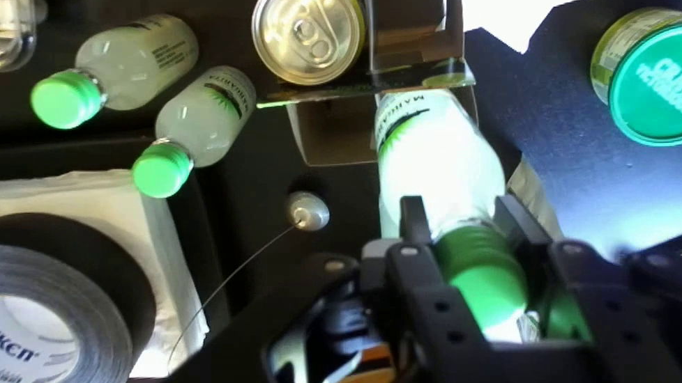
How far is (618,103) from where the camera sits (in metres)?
0.35

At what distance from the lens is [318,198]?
444mm

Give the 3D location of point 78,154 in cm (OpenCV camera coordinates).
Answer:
(-20.4, -2.9, 41.1)

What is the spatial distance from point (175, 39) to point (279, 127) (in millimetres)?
113

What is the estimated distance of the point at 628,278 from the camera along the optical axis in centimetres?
11.7

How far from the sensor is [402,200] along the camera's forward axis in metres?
0.16

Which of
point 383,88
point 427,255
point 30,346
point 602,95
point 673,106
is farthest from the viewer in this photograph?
point 30,346

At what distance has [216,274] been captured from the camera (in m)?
0.46

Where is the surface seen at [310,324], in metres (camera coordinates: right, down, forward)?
(-0.006, 0.027, 0.106)

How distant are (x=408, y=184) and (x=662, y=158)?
367 millimetres

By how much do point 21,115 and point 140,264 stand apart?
168 mm

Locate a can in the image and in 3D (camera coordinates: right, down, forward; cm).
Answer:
[308,26], at (-1.6, -8.5, 25.9)

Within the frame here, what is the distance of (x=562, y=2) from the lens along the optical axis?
1.233 ft

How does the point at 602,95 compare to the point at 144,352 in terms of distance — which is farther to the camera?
the point at 144,352

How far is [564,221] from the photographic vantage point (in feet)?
1.55

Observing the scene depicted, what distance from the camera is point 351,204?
0.47 meters

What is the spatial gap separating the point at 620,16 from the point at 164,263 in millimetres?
404

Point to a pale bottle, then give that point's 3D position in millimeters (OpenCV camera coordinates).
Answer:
(437, 156), at (37, -13, 192)
